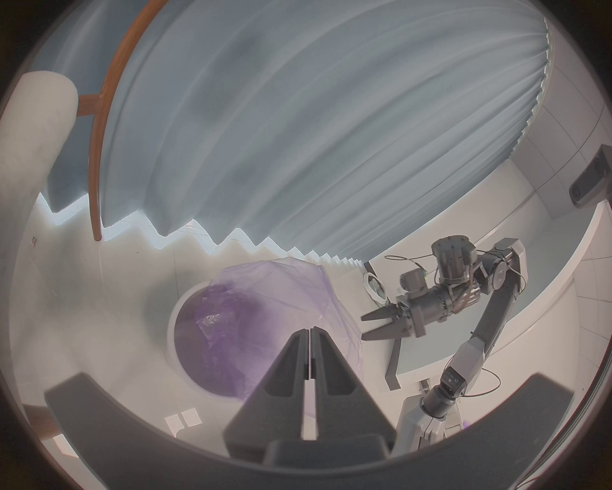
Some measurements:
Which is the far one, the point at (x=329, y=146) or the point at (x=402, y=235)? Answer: The point at (x=402, y=235)
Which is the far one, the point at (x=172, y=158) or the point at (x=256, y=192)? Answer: The point at (x=256, y=192)
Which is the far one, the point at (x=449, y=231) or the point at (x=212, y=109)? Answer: The point at (x=449, y=231)
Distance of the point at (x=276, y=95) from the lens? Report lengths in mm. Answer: 295 mm
